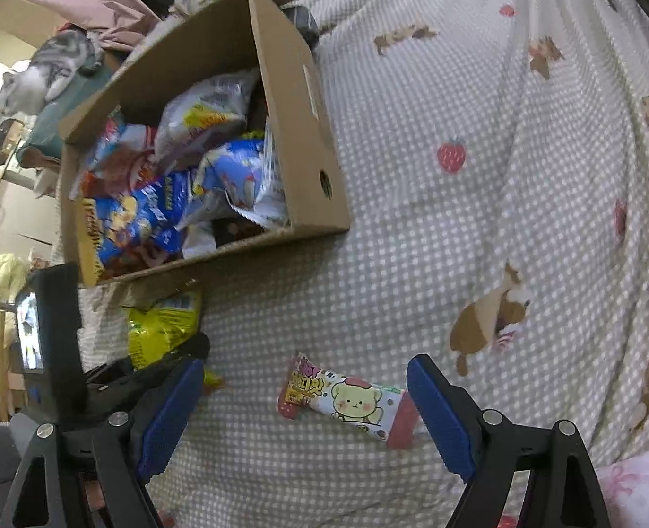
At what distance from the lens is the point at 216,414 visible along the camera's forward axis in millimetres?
205

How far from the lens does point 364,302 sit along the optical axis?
0.183 meters

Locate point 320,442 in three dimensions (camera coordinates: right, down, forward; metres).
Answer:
(-0.001, 0.120, 0.170)

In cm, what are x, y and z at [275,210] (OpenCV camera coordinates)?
(-2.9, -3.1, 16.7)

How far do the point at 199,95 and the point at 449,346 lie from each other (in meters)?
0.264

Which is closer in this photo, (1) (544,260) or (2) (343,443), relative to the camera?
(1) (544,260)

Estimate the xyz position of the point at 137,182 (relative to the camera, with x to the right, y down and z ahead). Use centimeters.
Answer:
(-20.3, -9.3, 26.3)

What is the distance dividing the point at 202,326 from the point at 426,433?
0.637ft

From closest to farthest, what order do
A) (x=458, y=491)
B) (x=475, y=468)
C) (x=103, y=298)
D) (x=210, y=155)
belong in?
(x=475, y=468)
(x=458, y=491)
(x=210, y=155)
(x=103, y=298)

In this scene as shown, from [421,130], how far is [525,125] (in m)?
0.083

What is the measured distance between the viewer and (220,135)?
199 mm

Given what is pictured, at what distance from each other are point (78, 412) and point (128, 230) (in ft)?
0.476

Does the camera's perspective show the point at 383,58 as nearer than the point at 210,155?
No

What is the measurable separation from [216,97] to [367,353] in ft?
0.737

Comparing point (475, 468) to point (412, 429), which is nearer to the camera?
point (475, 468)

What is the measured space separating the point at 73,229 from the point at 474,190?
38.5cm

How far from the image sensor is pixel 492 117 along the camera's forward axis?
173 millimetres

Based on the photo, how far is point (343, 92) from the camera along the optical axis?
24.3 centimetres

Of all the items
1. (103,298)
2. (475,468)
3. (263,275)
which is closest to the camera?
(475,468)

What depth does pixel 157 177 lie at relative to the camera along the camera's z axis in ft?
0.715

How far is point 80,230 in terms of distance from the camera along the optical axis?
0.181m

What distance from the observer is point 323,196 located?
0.550 feet

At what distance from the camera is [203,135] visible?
7.77 inches
